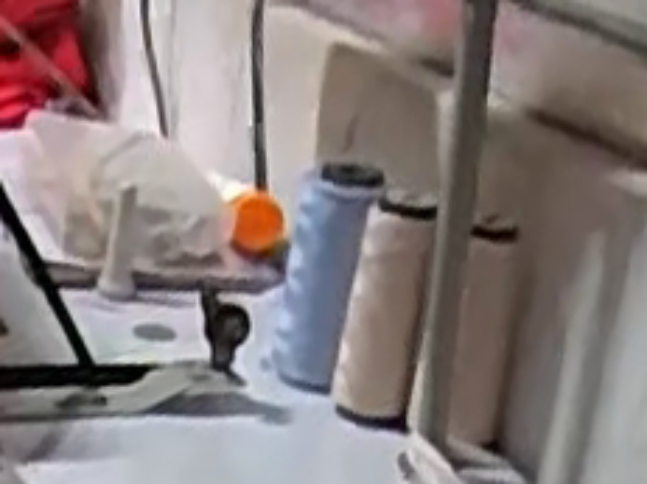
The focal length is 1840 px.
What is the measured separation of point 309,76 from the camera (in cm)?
119.6

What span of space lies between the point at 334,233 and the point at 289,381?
3.33 inches

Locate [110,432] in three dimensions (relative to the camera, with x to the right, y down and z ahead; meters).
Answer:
(-0.104, 0.093, 0.889)

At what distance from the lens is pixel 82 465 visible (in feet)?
2.793

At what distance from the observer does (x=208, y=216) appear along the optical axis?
112.4 centimetres

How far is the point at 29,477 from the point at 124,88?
2.711 ft

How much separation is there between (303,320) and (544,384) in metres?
0.146

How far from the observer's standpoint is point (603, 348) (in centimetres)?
87.5

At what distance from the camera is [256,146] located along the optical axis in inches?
54.05

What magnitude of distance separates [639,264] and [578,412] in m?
0.083

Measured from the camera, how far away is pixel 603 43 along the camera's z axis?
1016mm

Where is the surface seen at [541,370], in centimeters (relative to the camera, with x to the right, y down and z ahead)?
(10.5, 6.3, 90.5)

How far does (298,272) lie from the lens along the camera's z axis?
3.217 feet

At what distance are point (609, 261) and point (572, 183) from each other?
6.3 cm

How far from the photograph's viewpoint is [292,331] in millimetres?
993

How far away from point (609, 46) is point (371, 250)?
0.186 metres

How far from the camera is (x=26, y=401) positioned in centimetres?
89.2

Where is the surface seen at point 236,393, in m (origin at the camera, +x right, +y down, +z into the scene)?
(-0.044, 0.077, 0.929)
